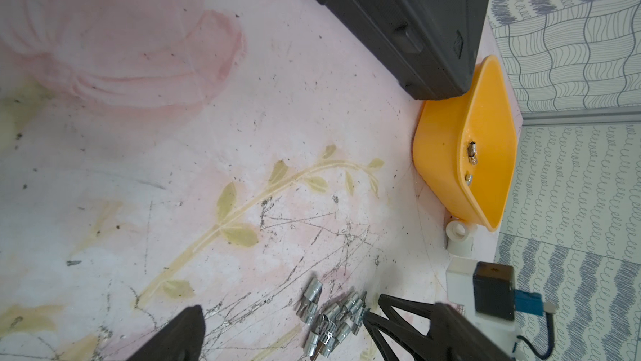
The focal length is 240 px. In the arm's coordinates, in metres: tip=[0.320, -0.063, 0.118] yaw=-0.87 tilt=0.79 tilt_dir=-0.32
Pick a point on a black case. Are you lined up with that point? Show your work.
Black case: pixel (406, 28)
Going straight down, the gripper lands at: (224, 249)
Gap right in the picture ~ 0.126 m
Gap up in the picture ~ 0.154 m
Picture right, in the arm's axes = (cos(yaw), sin(yaw)) = (cos(-0.87), sin(-0.87)) = (0.645, -0.764)
Picture up, in the arm's axes = (-sin(yaw), cos(yaw)) = (0.764, 0.645)
Move = gap right * picture right + gap up * picture up = 0.126 * (0.645, -0.764) + 0.154 * (0.764, 0.645) = (0.199, 0.003) m
New position = tip + move = (0.320, -0.063) + (0.199, 0.003) = (0.519, -0.060) m
Length of the move = sqrt(0.199**2 + 0.003**2) = 0.199 m
Lined up (within 0.02 m)? 0.199 >= 0.02, so no
